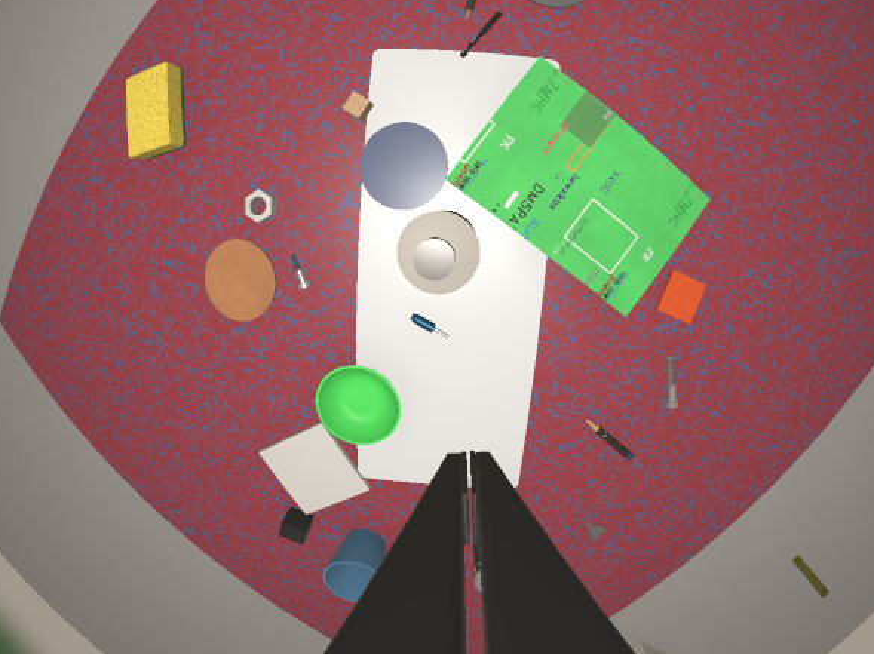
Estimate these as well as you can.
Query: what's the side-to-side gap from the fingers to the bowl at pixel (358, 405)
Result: 122mm left
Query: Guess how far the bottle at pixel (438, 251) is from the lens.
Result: About 317mm
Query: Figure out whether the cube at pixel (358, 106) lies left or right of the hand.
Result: Left
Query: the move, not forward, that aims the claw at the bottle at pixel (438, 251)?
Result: 17mm left, then 34mm up
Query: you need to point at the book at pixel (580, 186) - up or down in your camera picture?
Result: Up
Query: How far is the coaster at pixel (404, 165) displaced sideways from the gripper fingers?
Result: 60mm left
